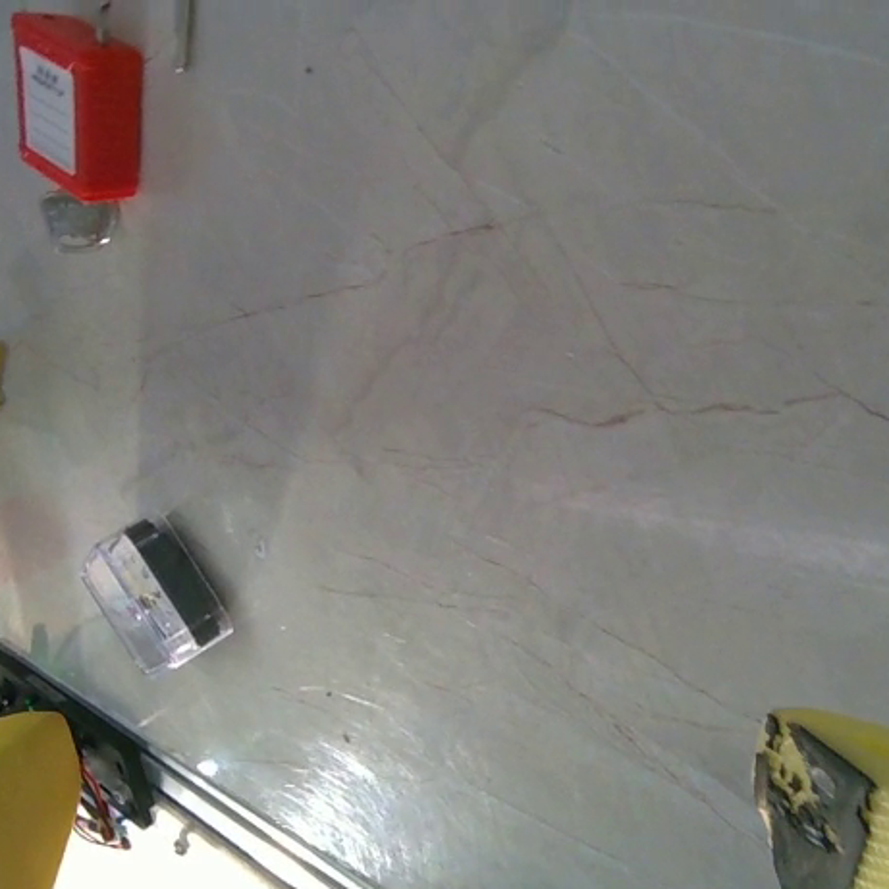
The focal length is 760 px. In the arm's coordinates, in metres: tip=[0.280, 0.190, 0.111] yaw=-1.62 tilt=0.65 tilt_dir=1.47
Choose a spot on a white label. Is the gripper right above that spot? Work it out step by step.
White label: at (49, 95)
Spot straight below the gripper: (693, 468)
Error right in the image ≈ -0.199 m
Error up in the image ≈ 0.081 m
Image right, in the arm's axes = (cos(yaw), sin(yaw)) = (cos(-1.62), sin(-1.62)) = (-0.049, -0.999)
Image up, in the arm's axes = (-sin(yaw), cos(yaw)) = (0.999, -0.049)
Move = error right × image right + error up × image up = -0.199 × (-0.049, -0.999) + 0.081 × (0.999, -0.049) = (0.091, 0.195) m
Target = tip + move = (0.280, 0.190) + (0.091, 0.195) = (0.371, 0.385) m
Length of the move = √(0.091² + 0.195²) = 0.215 m
Lined up (within 0.02 m)? 0.215 ≥ 0.02, so no
